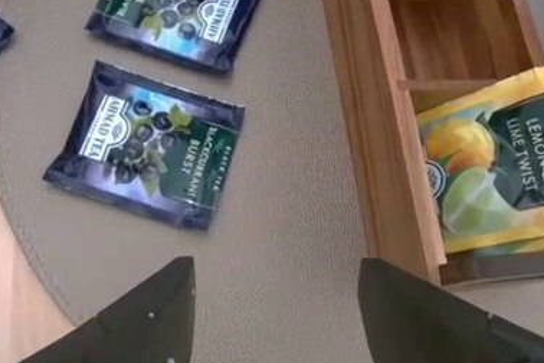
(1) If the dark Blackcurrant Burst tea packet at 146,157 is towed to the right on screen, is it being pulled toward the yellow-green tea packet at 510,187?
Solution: yes
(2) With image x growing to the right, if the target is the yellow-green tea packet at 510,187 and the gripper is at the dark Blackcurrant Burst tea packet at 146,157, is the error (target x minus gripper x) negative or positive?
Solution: positive
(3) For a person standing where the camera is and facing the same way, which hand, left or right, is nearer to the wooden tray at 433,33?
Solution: right
